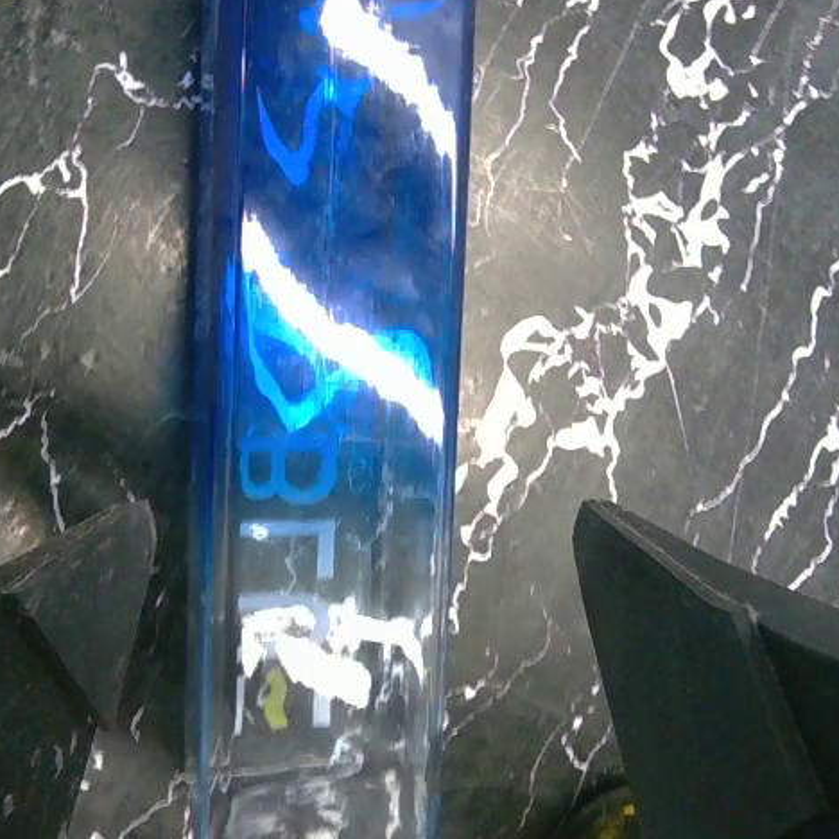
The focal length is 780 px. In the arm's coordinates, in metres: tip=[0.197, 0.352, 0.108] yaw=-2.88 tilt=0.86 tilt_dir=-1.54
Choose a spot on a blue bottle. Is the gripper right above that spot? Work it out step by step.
Blue bottle: at (336, 58)
Where the gripper would land: (315, 486)
Offset right in the picture ≈ 0.004 m
Offset up in the picture ≈ 0.101 m
Picture right, in the arm's axes = (cos(yaw), sin(yaw)) = (cos(-2.88), sin(-2.88)) = (-0.966, -0.259)
Picture up, in the arm's axes = (-sin(yaw), cos(yaw)) = (0.259, -0.966)
Move = offset right * picture right + offset up * picture up = 0.004 * (-0.966, -0.259) + 0.101 * (0.259, -0.966) = (0.022, -0.099) m
New position = tip + move = (0.197, 0.352) + (0.022, -0.099) = (0.219, 0.253) m
Distance to move = sqrt(0.022^2 + (-0.099)^2) = 0.101 m
Lined up (within 0.02 m)? 0.101 >= 0.02, so no
